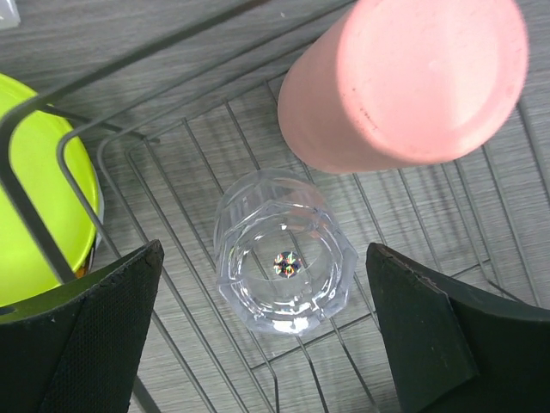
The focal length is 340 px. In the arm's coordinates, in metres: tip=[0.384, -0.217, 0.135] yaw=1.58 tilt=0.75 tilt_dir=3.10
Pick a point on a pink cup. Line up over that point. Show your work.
Pink cup: pixel (409, 83)
Spot straight below the gripper: (267, 247)
Gap right in the picture ≈ 0.041 m
Gap up in the picture ≈ 0.062 m
Picture right, in the arm's axes = (cos(yaw), sin(yaw)) = (cos(1.58), sin(1.58)) = (-0.009, 1.000)
Picture up, in the arm's axes = (-sin(yaw), cos(yaw)) = (-1.000, -0.009)
Move = gap right · picture right + gap up · picture up = 0.041 · (-0.009, 1.000) + 0.062 · (-1.000, -0.009) = (-0.062, 0.040) m
Target = tip + move = (0.384, -0.217) + (-0.062, 0.040) = (0.322, -0.177) m
Length of the move = √((-0.062)² + 0.040²) = 0.074 m
Lined up already (within 0.02 m)? 0.074 ≥ 0.02, so no
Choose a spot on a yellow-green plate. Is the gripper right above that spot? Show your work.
Yellow-green plate: pixel (27, 275)
Spot straight below the gripper: (267, 247)
Gap right in the picture ≈ -0.169 m
Gap up in the picture ≈ -0.041 m
Picture right, in the arm's axes = (cos(yaw), sin(yaw)) = (cos(1.58), sin(1.58)) = (-0.009, 1.000)
Picture up, in the arm's axes = (-sin(yaw), cos(yaw)) = (-1.000, -0.009)
Move = gap right · picture right + gap up · picture up = -0.169 · (-0.009, 1.000) + (-0.041) · (-1.000, -0.009) = (0.043, -0.169) m
Target = tip + move = (0.384, -0.217) + (0.043, -0.169) = (0.427, -0.386) m
Length of the move = √(0.043² + (-0.169)²) = 0.174 m
Lined up (within 0.02 m)? 0.174 ≥ 0.02, so no
